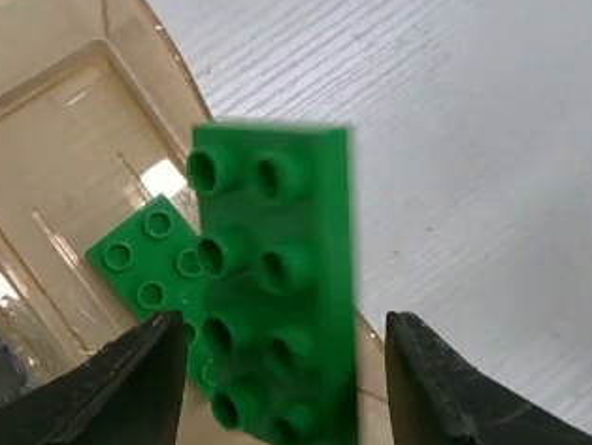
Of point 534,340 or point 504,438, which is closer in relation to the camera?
point 504,438

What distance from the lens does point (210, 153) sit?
0.448 ft

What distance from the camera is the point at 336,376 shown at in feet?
0.441

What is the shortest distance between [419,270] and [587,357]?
0.076 meters

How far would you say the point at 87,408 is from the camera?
9.5 centimetres

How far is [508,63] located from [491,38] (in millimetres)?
11

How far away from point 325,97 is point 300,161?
0.468 feet

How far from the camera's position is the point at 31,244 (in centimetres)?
23.9

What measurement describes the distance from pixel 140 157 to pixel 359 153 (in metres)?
0.077

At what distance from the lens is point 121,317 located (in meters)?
0.243

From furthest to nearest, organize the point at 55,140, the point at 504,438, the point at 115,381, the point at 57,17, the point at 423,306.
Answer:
1. the point at 423,306
2. the point at 55,140
3. the point at 57,17
4. the point at 115,381
5. the point at 504,438

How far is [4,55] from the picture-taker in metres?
0.213

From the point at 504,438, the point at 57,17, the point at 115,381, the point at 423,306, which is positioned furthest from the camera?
the point at 423,306

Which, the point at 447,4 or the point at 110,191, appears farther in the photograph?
the point at 447,4

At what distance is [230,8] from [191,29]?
16 millimetres

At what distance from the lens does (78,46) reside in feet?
0.801

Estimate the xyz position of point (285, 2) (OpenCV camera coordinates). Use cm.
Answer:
(-0.4, -7.8, 26.5)

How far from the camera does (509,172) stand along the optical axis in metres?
0.278

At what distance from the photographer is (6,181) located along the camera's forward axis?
0.239 m

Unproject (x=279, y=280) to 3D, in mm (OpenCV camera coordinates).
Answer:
(-3, 10, 133)

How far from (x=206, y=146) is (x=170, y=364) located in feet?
0.137

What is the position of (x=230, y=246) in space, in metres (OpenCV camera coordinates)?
(-0.012, 0.004, 0.136)
